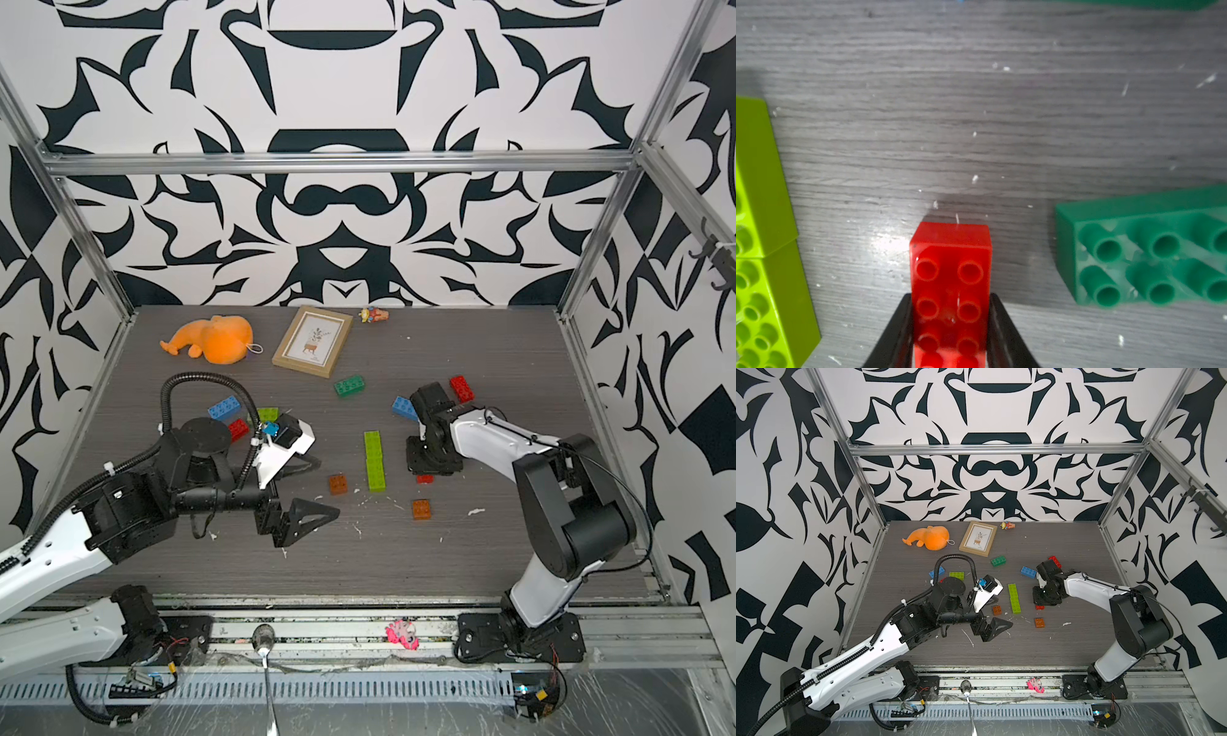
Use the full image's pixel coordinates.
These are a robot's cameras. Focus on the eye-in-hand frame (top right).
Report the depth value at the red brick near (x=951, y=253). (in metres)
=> ~0.08 metres
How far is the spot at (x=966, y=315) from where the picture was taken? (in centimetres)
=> ~8 centimetres
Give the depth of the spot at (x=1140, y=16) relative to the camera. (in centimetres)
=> ~8 centimetres
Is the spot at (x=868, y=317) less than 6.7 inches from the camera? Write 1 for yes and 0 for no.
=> 1
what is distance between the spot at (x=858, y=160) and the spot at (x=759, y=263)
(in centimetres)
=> ~6 centimetres
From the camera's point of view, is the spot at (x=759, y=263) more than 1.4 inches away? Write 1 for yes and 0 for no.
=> 1
